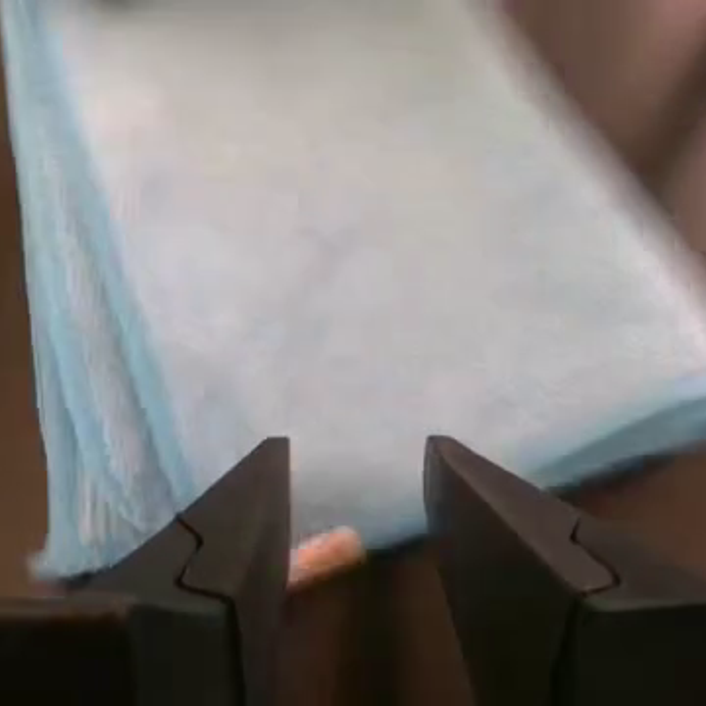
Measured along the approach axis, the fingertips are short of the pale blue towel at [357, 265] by 5 cm.
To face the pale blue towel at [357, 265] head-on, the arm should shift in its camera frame up.
